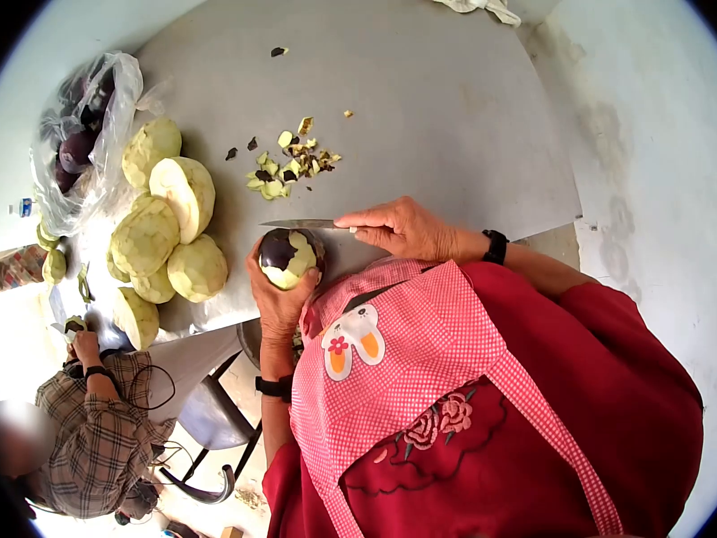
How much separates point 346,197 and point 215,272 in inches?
9.73

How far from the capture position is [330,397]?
8.15 inches

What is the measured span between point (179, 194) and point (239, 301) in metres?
0.219

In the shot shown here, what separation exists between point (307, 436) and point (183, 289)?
0.326 metres

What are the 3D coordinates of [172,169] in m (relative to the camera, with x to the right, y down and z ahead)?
(-0.290, -0.156, 0.338)

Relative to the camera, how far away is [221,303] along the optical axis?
18.73 inches

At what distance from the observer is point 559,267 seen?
272mm

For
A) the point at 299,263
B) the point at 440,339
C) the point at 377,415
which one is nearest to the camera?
the point at 377,415

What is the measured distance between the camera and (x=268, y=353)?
0.343 m

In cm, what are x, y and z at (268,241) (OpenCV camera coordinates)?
(-11.4, -3.5, 33.6)

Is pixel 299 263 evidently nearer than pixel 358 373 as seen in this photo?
No

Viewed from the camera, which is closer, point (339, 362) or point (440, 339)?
point (440, 339)

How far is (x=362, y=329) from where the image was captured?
9.86 inches

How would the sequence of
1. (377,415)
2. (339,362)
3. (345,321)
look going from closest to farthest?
(377,415) → (339,362) → (345,321)

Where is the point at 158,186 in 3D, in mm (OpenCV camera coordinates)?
(-341, -140, 364)

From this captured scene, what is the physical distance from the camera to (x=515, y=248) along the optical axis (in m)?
0.302

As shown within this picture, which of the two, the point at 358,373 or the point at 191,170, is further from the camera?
the point at 191,170

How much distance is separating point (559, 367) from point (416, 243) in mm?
210

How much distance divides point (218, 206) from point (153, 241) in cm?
15.1

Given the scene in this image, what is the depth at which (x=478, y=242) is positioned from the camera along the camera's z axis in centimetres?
30.7

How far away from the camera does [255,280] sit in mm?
357

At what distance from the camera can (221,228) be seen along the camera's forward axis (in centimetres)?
46.2

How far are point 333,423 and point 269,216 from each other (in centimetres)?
35.0
